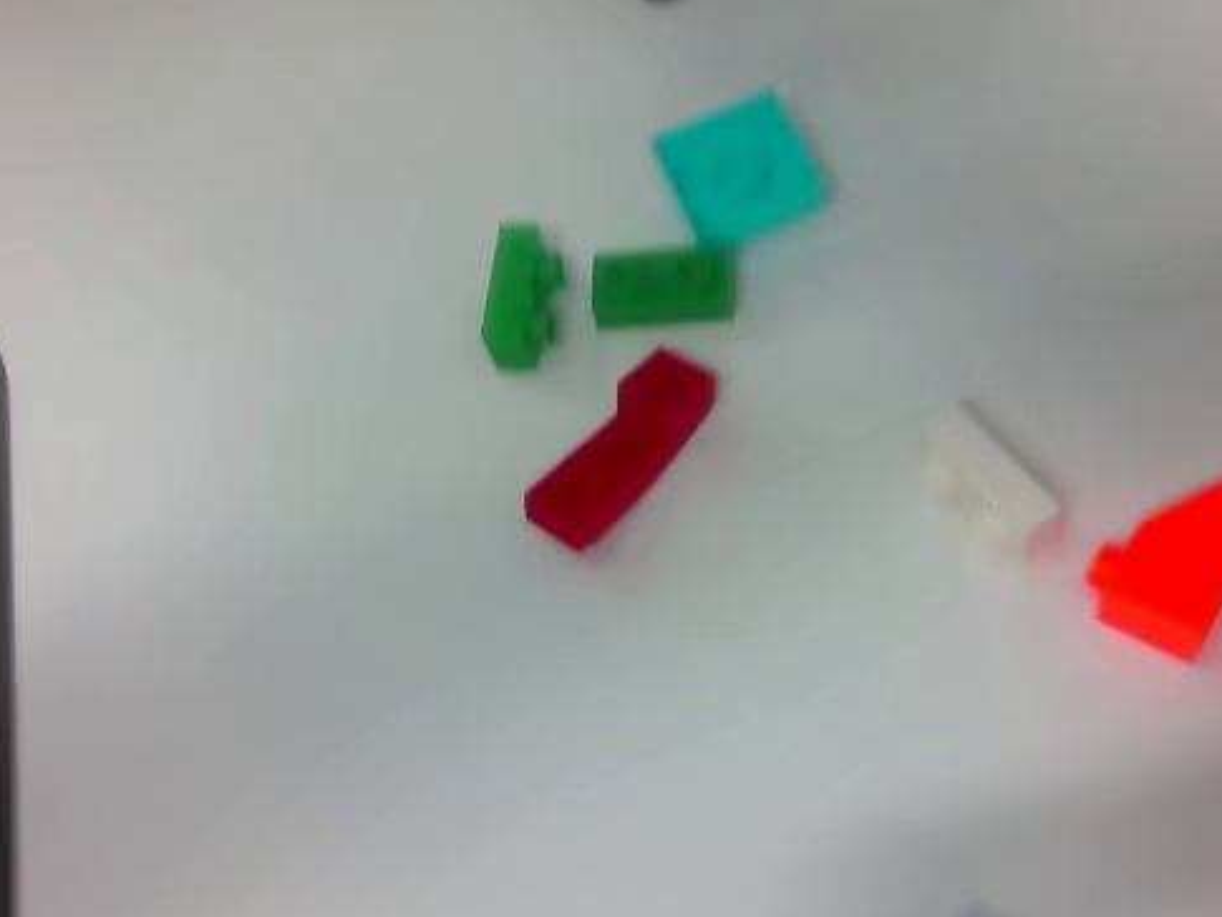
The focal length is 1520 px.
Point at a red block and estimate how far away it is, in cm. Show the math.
Position in the image: (1165, 583)
Endpoints: (1132, 634), (1209, 486)
Span in pixels = sqrt((1209 - 1132)^2 + (634 - 486)^2) = 167 px
True span ≈ 3.1 cm
Depth = focal length * true span / span in pixels = 1520 * 3.1 / 167 = 28.2 cm
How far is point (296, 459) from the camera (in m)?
0.35
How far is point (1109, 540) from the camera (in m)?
0.30
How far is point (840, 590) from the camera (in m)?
0.31
